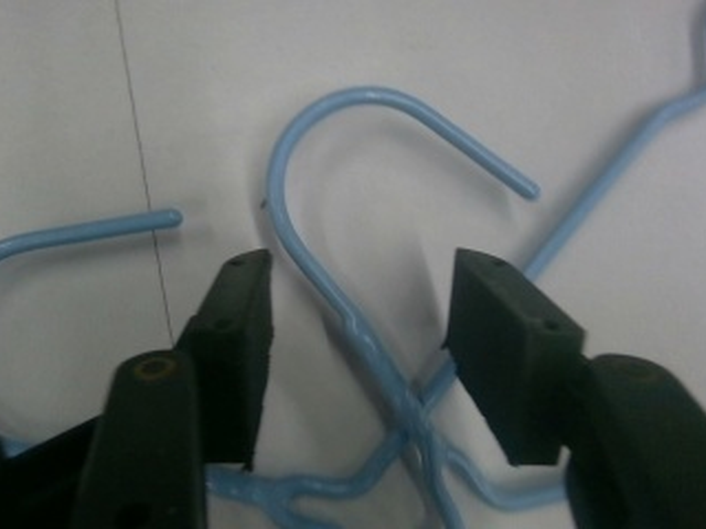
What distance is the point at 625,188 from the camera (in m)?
0.134

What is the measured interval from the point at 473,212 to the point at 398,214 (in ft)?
0.065

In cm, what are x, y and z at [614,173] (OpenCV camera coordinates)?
(7.0, -2.5, 13.3)

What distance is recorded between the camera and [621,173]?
134 millimetres

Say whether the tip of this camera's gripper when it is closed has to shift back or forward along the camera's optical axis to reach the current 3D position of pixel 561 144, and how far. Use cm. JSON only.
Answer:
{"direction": "forward", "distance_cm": 2.1}

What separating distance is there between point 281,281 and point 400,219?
34 millimetres

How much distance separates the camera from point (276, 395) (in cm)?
11.1

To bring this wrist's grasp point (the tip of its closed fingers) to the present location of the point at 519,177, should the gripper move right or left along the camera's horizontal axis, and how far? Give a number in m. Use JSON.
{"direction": "right", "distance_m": 0.042}

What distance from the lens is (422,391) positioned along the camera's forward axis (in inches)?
4.60

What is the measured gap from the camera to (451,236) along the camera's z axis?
0.408ft

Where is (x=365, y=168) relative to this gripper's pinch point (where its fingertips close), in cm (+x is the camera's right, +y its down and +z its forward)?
(0.2, -3.1, 1.1)

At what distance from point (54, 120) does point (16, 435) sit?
7.5cm

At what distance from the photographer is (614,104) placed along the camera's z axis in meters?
0.138

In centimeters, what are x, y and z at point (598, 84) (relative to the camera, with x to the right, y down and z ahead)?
(6.8, -5.0, 13.8)

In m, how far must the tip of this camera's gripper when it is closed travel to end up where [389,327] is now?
0.013

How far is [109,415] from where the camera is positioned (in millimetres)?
54

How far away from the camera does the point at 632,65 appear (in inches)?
5.55

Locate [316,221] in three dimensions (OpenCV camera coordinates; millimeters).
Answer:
(-9, -11, 119)

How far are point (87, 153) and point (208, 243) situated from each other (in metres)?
0.037

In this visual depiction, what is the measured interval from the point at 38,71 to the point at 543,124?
0.432ft

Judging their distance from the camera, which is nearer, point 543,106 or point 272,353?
point 272,353

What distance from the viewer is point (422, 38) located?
13.2 cm

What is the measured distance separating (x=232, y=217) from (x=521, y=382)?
3.01 inches
